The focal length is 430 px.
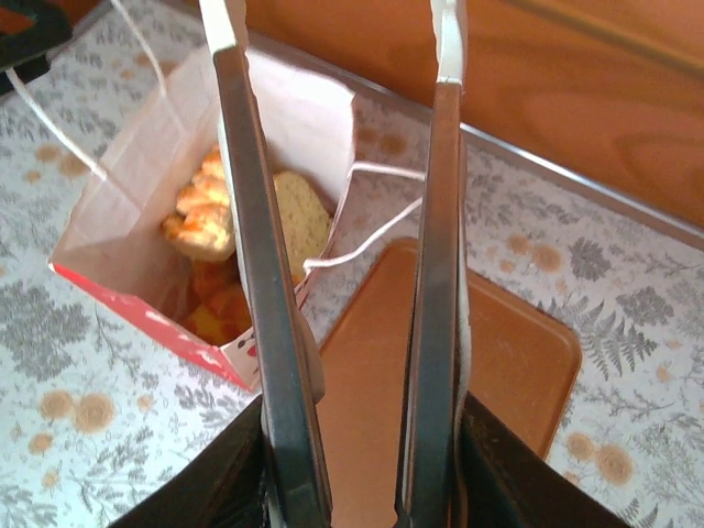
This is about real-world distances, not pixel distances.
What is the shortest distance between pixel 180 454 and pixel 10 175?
1.396 feet

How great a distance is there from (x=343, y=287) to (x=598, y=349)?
321 mm

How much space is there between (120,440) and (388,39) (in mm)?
604

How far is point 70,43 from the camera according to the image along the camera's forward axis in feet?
2.105

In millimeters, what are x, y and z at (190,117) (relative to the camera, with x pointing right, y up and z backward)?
(-124, 115, -323)

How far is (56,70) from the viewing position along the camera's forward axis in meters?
0.621

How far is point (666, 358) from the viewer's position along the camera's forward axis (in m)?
0.521

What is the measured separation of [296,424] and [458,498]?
33 millimetres

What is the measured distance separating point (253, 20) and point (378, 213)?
0.399m

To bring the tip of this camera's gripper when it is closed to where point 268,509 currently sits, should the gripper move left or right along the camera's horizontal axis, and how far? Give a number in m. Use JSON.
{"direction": "left", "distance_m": 0.017}

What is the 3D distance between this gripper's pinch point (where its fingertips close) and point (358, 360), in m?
0.398

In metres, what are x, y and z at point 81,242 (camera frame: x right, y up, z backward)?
(-0.166, 0.016, -0.260)

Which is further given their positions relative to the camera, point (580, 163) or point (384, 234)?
point (580, 163)

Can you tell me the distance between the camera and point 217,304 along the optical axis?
0.408 m

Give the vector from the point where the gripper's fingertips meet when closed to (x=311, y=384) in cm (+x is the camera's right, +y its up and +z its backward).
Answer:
(-1.0, 1.0, 1.6)

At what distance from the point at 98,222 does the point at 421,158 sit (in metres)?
0.446

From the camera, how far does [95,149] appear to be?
575 millimetres

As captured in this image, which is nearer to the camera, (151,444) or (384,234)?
(151,444)

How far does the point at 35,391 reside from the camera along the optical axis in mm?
454

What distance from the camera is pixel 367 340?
19.58 inches

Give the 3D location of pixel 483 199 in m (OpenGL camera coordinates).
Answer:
(0.179, 0.094, -0.590)

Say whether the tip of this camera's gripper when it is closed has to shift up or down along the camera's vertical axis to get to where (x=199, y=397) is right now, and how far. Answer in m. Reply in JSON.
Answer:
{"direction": "down", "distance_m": 0.109}

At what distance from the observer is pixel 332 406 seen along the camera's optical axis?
0.467 metres

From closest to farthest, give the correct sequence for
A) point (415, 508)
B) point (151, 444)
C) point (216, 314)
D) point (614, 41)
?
point (415, 508) → point (216, 314) → point (151, 444) → point (614, 41)

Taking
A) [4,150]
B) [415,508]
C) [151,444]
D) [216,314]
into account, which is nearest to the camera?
[415,508]

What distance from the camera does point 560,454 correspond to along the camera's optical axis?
46.9 cm

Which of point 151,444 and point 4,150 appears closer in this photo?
point 151,444
